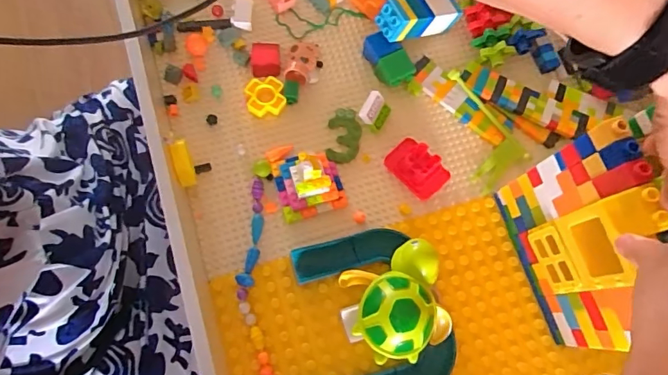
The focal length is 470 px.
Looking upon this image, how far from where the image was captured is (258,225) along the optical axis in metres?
0.471

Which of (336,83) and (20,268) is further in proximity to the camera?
(336,83)

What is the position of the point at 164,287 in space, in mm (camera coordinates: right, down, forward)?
(-212, 126, 587)

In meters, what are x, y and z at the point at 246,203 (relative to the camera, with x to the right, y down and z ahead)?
(-0.090, 0.017, 0.482)

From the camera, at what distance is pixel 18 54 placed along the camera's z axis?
1249 mm

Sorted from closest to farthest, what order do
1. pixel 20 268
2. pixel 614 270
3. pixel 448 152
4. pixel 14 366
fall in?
1. pixel 20 268
2. pixel 614 270
3. pixel 14 366
4. pixel 448 152

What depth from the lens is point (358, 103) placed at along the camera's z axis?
0.520 m

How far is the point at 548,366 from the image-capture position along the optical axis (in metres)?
0.453

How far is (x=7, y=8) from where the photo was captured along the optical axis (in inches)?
45.50

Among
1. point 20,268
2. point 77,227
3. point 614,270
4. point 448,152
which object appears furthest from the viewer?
point 448,152

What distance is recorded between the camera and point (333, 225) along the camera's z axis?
1.580 feet

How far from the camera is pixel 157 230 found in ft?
2.012

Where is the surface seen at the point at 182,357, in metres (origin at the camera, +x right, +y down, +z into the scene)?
(-0.181, 0.204, 0.564)

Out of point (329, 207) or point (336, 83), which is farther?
point (336, 83)

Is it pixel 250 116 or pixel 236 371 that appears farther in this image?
pixel 250 116

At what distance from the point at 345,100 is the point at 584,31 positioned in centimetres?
33.9

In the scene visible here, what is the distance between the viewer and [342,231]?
1.571 feet

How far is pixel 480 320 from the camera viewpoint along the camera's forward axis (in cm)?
46.3

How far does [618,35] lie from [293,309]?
0.353 metres

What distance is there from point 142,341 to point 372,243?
299mm

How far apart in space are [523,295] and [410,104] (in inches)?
9.23

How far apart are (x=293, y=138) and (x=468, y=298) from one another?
0.799 ft

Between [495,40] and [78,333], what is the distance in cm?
52.8
